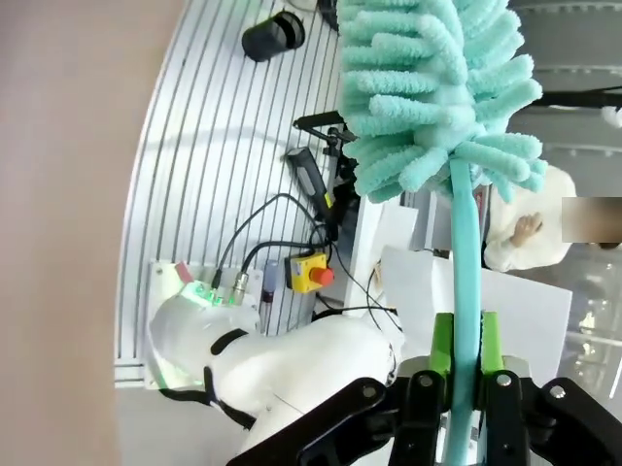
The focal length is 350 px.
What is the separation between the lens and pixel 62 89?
28.1 centimetres

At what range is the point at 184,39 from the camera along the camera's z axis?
44.2cm

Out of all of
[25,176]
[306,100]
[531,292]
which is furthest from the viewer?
[306,100]

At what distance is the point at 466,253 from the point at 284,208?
1.793 ft

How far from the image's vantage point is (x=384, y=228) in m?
0.730

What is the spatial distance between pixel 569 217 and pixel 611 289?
1172 mm

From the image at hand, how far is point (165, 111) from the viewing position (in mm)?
458

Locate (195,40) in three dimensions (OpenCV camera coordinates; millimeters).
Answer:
(-191, -329, 456)

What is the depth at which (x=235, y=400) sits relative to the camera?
385 millimetres

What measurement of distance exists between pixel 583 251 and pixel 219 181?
7.246 feet

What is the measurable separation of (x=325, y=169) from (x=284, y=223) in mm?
148

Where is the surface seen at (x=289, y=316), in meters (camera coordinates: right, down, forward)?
(-0.058, 0.131, 0.697)

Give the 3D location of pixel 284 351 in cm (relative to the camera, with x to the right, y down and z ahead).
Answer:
(-3.8, 11.2, 37.7)

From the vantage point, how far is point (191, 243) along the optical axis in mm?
523

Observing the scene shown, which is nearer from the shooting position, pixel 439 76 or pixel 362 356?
pixel 439 76

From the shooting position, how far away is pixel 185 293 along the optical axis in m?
0.512

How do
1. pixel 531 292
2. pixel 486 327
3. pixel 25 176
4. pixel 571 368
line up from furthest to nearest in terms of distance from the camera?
1. pixel 571 368
2. pixel 531 292
3. pixel 25 176
4. pixel 486 327

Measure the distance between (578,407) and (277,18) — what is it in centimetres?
60.0

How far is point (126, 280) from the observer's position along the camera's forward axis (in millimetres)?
470

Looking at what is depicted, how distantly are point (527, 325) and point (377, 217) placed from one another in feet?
1.233

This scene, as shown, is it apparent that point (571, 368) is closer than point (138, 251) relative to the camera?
No

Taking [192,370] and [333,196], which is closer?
[192,370]

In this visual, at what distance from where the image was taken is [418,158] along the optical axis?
130 millimetres
